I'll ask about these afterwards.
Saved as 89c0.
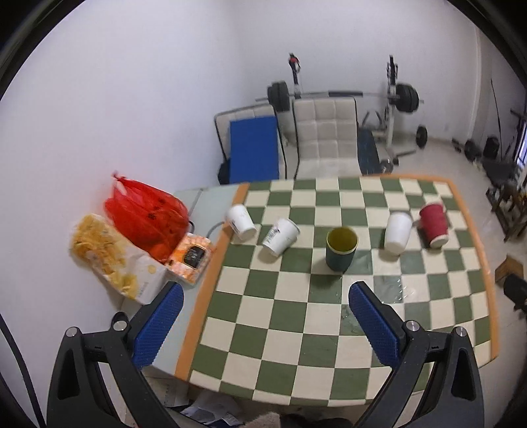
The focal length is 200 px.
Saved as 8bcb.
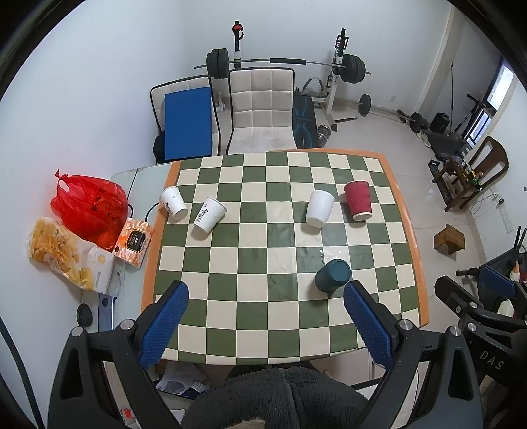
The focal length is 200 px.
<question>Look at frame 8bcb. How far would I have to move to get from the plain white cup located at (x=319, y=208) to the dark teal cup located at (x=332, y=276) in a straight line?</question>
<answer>roughly 0.202 m</answer>
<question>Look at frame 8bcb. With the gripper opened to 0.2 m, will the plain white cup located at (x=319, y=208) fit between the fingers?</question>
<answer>yes</answer>
